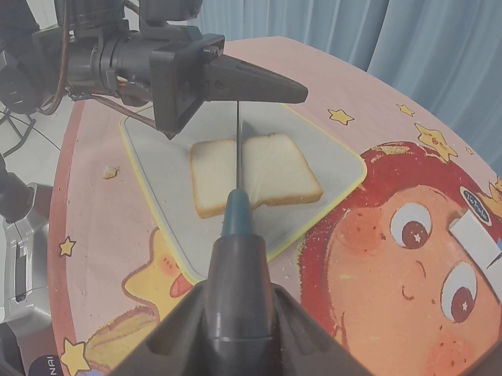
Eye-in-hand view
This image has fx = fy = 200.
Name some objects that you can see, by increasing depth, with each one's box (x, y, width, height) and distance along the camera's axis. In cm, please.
1. white bread slice: [190, 133, 133, 86], 16.2 cm
2. white cutting board: [120, 101, 247, 180], 18.2 cm

